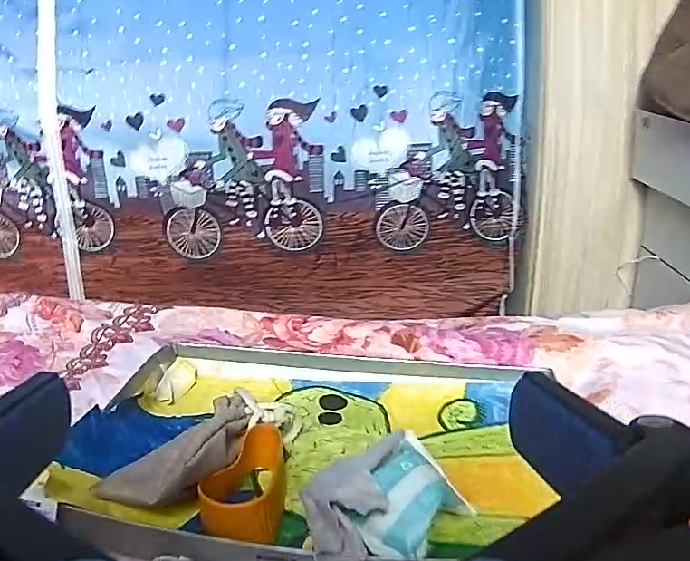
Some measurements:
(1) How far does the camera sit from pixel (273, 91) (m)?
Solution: The camera is 1.096m from pixel (273, 91).
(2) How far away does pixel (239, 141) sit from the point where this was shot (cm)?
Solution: The depth is 111.1cm.
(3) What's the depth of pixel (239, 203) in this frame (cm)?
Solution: Close to 113.8cm.
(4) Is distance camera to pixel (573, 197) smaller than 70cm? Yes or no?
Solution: no
